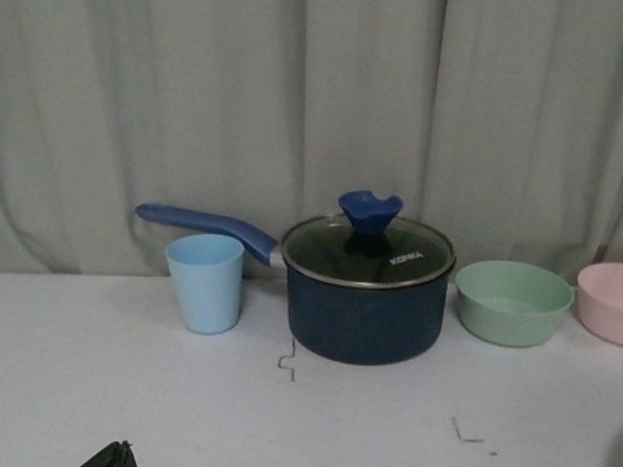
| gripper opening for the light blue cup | 6.5 centimeters |
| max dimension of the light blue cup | 10.2 centimeters |
